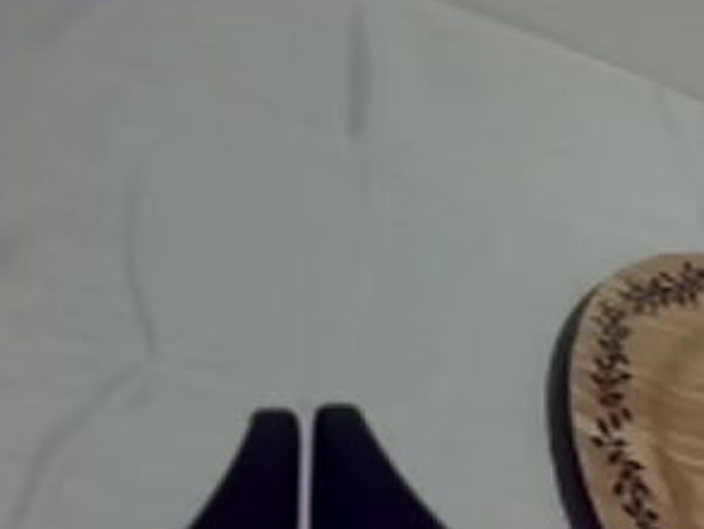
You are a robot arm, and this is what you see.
[request] quick q: the point at (383, 126) farther from cam than the point at (20, 210)?
[reply] Yes.
[request] Compute the depth of the point at (371, 200) in camera coordinates. I need it in cm. Use a full sentence.
[reply] In camera coordinates, the point at (371, 200) has a depth of 47.2 cm.
[request] Where along the depth axis is the point at (500, 482), counting from the camera? I need it in cm. Use a full sentence.
[reply] In camera coordinates, the point at (500, 482) has a depth of 36.7 cm.
[request] Any idea how far the point at (20, 210) is from the point at (154, 381)? I need it in cm. Use a full sentence.
[reply] Between the point at (20, 210) and the point at (154, 381), the distance is 10.7 cm.
[request] camera to the point at (222, 217) distance pls
I need it in cm. Use a full sentence.
[reply] The distance between the lens and the point at (222, 217) is 42.7 cm.
[request] What is the distance between the camera and the point at (154, 381)? I need it in cm. Use a full sentence.
[reply] Seen from the camera, the point at (154, 381) lies at a depth of 35.0 cm.
[request] If you stretched a string from the point at (222, 217) straight to the point at (500, 482), how long would it be? I need it in cm. Use a full sentence.
[reply] A straight line from the point at (222, 217) to the point at (500, 482) would be 17.4 cm long.
